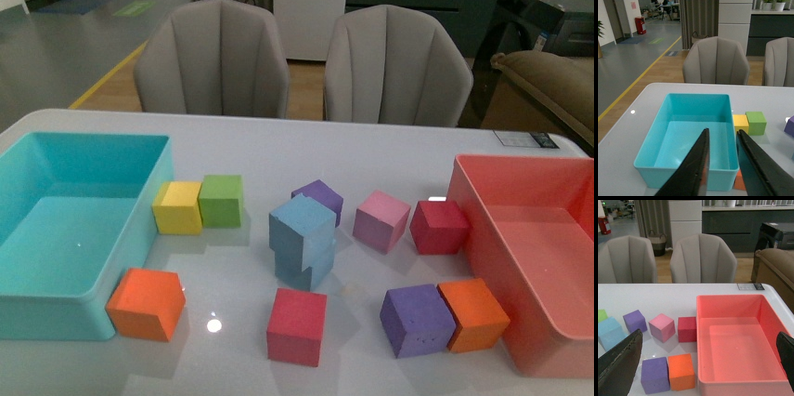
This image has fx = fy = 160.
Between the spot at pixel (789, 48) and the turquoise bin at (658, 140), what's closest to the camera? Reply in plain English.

The turquoise bin at (658, 140) is nearer.

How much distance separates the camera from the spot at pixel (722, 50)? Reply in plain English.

Looks like 38.5 inches.

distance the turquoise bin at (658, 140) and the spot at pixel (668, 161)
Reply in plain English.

I get 2.8 inches.

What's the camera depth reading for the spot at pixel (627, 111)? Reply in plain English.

Approximately 28.9 inches.

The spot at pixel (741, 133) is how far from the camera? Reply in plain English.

The depth is 3.6 inches.

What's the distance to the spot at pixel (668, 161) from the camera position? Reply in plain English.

I'd say 19.3 inches.

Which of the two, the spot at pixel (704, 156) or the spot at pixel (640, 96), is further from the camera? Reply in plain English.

The spot at pixel (640, 96) sits farther back.

